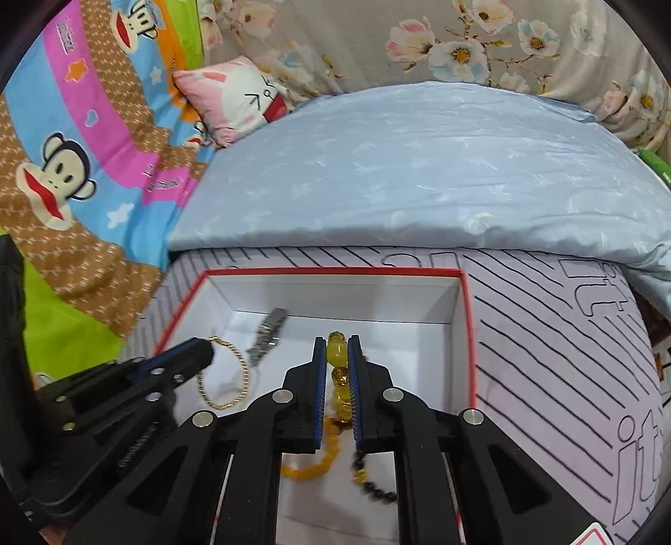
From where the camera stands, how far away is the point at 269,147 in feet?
1.76

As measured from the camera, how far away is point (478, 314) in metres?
0.20

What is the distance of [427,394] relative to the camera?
16.9 cm

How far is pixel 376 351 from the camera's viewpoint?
0.20 metres

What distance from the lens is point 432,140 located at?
387 millimetres

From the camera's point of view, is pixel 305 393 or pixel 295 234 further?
pixel 295 234

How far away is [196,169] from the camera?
1.706ft

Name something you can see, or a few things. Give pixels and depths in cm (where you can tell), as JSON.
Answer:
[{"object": "dark bead strand", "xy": [373, 486]}, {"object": "striped lilac sheet", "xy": [566, 356]}, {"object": "yellow bead bracelet", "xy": [338, 377]}, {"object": "thin gold chain bracelet", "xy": [227, 373]}, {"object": "silver watch", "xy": [266, 336], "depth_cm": 22.5}]

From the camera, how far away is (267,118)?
0.74 meters

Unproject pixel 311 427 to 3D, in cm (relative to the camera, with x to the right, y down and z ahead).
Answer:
(-0.7, 4.3, 6.8)

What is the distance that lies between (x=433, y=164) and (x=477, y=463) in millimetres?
363

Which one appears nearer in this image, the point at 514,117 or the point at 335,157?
the point at 335,157

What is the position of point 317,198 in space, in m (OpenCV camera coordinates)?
(-0.025, -0.105, 0.318)

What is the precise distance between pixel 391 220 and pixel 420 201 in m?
0.05

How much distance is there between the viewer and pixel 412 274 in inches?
6.77

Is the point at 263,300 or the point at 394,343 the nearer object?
the point at 394,343

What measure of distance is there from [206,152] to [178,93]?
0.914 feet

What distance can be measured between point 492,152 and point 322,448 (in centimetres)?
45.4
